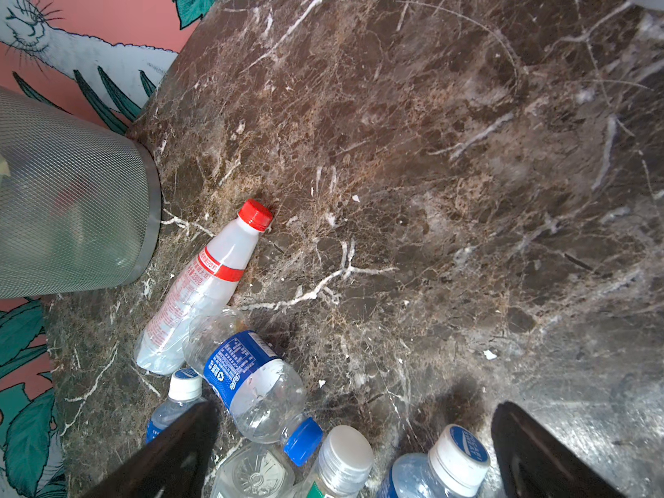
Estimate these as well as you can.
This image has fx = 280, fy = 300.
[request] Turn the picture a full 360 degrees. Is the blue-capped bottle at (254, 381) now to the right or left of the Pocari Sweat bottle at (445, 472)?
[reply] left
[request] If the Pocari Sweat bottle at (445, 472)'s image x-coordinate (increasing rightward) were mistakenly reported using the blue-capped bottle at (254, 381)'s, would the value be too large or too small?
[reply] too small
